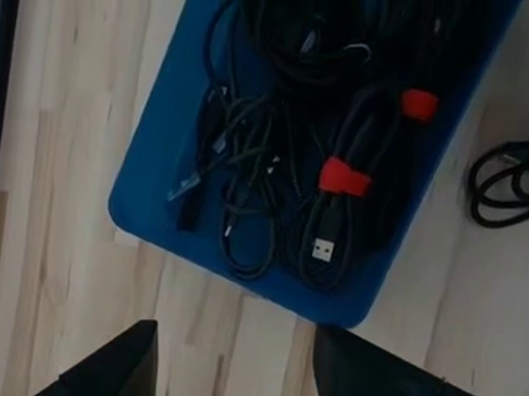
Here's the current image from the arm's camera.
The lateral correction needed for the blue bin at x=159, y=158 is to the left.
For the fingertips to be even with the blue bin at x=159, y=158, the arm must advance 10.1 inches.
